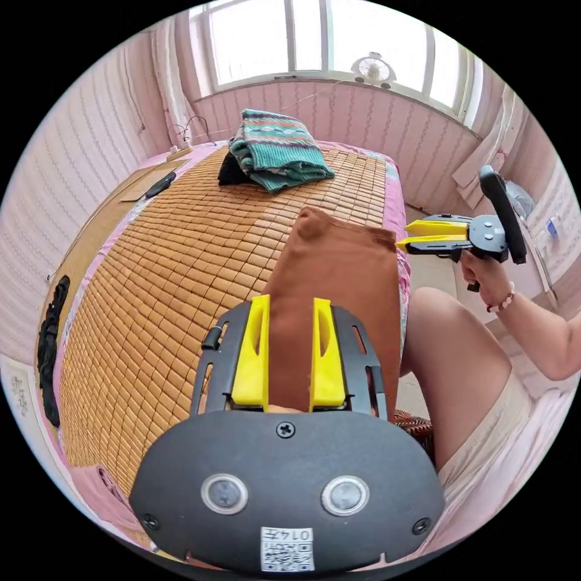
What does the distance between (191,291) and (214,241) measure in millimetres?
127

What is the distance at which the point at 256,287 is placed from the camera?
289 mm

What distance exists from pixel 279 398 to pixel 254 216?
14.51 inches

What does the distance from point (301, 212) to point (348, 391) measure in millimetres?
323

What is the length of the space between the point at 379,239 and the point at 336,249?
99 mm

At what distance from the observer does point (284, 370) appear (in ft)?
0.72

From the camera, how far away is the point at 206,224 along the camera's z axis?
1.228 feet

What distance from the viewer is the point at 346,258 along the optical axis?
0.29 meters

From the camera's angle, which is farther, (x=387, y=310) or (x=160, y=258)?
(x=160, y=258)

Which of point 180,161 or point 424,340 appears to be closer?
point 424,340

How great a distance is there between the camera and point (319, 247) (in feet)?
0.97

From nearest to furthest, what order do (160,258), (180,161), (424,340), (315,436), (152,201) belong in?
(315,436) → (424,340) → (160,258) → (152,201) → (180,161)

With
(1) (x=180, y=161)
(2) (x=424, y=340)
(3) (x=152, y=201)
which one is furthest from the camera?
(1) (x=180, y=161)

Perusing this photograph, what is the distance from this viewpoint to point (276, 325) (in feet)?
0.80

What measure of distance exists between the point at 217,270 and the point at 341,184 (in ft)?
1.33

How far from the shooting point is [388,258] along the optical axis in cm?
29.1

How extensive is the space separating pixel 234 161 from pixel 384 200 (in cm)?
45.8

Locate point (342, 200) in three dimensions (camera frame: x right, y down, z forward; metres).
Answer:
(0.128, -0.246, 0.385)

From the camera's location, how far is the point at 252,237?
340 millimetres

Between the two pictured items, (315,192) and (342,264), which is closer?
(342,264)

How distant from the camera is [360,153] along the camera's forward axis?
21.48 inches

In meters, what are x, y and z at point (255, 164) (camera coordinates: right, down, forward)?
(-0.093, -0.336, 0.352)

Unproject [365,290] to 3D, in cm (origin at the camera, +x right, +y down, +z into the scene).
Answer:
(12.0, -1.0, 26.6)
